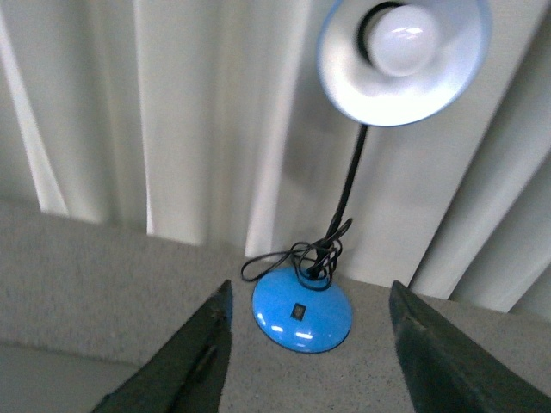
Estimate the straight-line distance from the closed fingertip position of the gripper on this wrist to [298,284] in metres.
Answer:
0.38

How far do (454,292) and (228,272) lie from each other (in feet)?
1.25

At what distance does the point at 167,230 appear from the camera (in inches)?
21.02

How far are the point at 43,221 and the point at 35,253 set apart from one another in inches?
2.88

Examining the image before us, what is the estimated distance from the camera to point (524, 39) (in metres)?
0.33

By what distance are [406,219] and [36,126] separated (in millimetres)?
503

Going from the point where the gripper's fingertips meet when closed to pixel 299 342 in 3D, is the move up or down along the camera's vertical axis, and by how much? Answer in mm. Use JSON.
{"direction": "down", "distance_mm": 139}

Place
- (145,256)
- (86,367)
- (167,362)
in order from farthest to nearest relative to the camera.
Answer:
1. (145,256)
2. (86,367)
3. (167,362)

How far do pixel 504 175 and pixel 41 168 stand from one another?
24.29 inches

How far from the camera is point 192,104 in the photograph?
416 millimetres

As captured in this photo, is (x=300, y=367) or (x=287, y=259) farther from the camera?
(x=287, y=259)

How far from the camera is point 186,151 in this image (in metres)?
0.45

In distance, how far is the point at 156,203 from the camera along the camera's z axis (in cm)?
50.2

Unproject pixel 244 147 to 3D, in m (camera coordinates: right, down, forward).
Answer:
(-0.044, -0.090, 0.487)

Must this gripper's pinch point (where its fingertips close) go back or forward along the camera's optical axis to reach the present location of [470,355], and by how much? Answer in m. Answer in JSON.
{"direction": "back", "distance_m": 0.032}

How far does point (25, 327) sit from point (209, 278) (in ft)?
0.72

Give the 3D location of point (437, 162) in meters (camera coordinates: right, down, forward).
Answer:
(0.196, -0.059, 0.413)

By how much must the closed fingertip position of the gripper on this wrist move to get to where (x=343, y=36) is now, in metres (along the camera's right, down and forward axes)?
(0.044, -0.157, 0.162)

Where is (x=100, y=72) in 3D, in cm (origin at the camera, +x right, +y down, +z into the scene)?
(-23.1, -18.2, 44.7)

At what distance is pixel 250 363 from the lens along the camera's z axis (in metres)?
0.40

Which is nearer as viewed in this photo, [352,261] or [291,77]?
[291,77]

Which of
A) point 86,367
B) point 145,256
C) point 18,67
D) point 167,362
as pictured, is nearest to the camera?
point 167,362

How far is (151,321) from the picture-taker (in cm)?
41.8

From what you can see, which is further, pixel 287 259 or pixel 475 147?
pixel 287 259

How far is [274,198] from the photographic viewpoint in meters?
0.47

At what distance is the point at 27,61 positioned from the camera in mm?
390

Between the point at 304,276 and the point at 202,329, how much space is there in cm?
40.9
